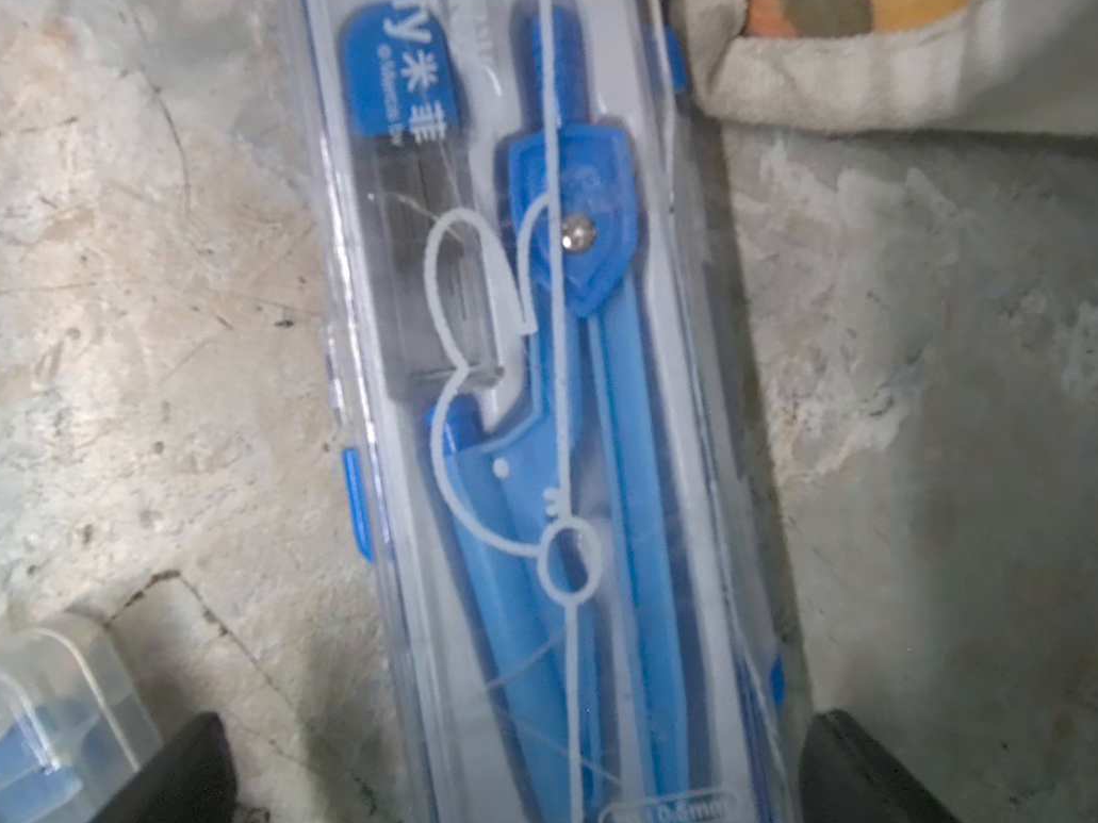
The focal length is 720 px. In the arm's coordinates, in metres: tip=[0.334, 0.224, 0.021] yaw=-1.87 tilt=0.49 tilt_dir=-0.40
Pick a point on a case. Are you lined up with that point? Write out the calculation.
Case: pixel (556, 530)
Going straight down, the gripper lands at: (502, 744)
Offset right in the image ~ 0.007 m
Offset up in the image ~ 0.027 m
Image right, in the arm's axes = (cos(yaw), sin(yaw)) = (cos(-1.87), sin(-1.87)) = (-0.295, -0.956)
Image up, in the arm's axes = (-sin(yaw), cos(yaw)) = (0.956, -0.295)
Move = offset right * image right + offset up * image up = 0.007 * (-0.295, -0.956) + 0.027 * (0.956, -0.295) = (0.024, -0.015) m
New position = tip + move = (0.334, 0.224) + (0.024, -0.015) = (0.358, 0.209) m
Length of the move = sqrt(0.024**2 + (-0.015)**2) = 0.028 m
Lined up (within 0.02 m)? 0.028 >= 0.02, so no
